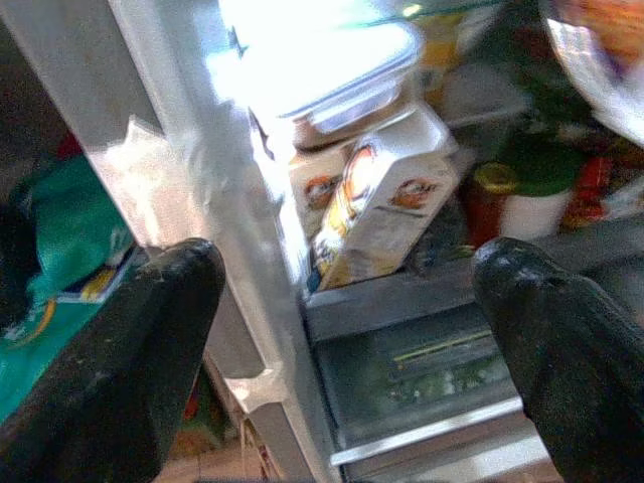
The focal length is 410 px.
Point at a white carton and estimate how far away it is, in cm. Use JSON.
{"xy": [398, 180], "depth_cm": 33.0}
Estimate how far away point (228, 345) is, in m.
0.193
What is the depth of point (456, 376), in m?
0.458
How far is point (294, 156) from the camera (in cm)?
34.2
